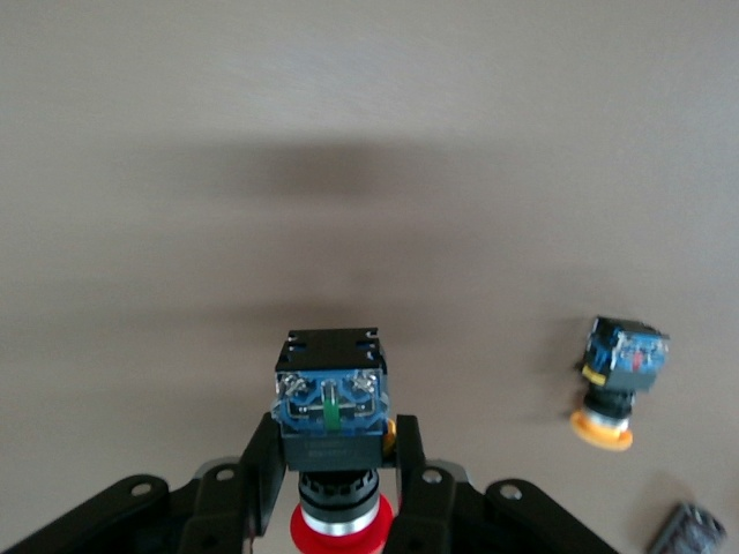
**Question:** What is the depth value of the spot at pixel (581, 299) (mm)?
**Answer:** 287 mm or so.

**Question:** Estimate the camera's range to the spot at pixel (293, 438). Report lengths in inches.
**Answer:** 5.6 in, roughly.

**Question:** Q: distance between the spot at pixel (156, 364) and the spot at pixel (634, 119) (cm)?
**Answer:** About 32.1 cm.

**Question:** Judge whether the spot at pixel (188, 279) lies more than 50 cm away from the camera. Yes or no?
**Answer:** no

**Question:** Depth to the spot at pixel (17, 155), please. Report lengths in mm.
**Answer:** I'd estimate 234 mm.

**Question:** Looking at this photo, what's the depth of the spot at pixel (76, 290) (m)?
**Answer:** Close to 0.260 m.

